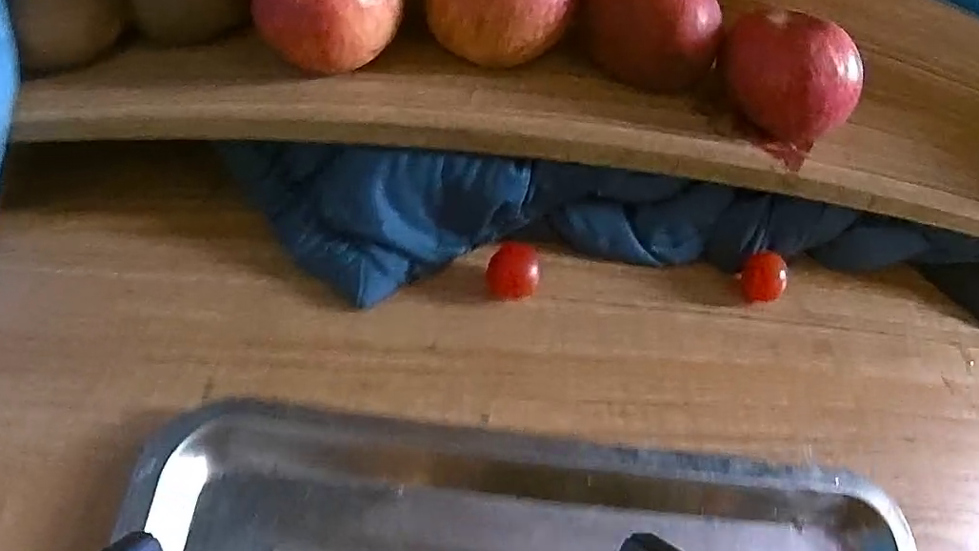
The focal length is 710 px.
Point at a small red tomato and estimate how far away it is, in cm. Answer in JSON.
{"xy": [514, 263], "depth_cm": 29.5}
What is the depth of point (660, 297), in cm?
31.0
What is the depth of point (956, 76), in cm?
29.7
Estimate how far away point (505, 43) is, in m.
0.27
